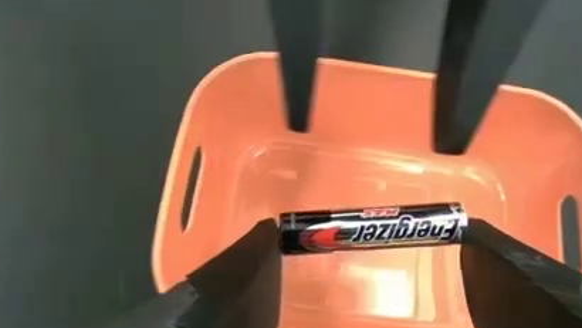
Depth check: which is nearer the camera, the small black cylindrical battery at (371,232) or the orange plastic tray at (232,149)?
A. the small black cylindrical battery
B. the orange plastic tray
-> A
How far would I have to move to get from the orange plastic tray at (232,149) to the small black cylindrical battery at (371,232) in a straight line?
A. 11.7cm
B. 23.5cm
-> A
